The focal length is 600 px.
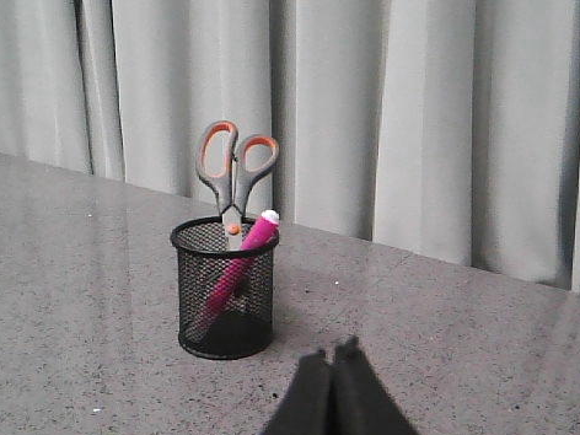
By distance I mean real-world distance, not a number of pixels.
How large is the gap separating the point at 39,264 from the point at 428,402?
0.44m

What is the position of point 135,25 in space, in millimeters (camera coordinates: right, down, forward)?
(-211, -264, 860)

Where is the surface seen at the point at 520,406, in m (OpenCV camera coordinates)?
(0.176, 0.144, 0.447)

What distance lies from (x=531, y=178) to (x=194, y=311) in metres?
0.42

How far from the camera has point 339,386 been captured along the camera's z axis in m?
0.10

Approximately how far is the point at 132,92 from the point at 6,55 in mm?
294

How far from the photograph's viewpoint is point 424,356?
50.9 centimetres

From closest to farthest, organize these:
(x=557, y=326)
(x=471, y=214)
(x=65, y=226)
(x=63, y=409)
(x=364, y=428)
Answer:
(x=364, y=428) → (x=63, y=409) → (x=557, y=326) → (x=471, y=214) → (x=65, y=226)

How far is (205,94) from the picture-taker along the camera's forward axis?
870 millimetres

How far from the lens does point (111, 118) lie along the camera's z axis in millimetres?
948

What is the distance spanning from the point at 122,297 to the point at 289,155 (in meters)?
0.32

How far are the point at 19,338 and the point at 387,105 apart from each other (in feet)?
1.51

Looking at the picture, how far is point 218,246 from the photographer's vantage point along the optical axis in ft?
1.76

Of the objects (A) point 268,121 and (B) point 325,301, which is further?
(A) point 268,121

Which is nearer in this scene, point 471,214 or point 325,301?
point 325,301

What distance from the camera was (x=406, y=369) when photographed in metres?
0.49

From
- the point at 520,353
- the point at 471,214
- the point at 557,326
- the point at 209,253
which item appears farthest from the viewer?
the point at 471,214

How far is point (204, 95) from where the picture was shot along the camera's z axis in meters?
0.87

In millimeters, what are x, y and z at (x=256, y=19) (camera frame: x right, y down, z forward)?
(-42, -250, 774)

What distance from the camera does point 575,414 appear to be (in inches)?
17.24

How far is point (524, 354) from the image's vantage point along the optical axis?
20.46 inches

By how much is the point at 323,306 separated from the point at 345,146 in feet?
0.81

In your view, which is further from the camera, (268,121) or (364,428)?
(268,121)
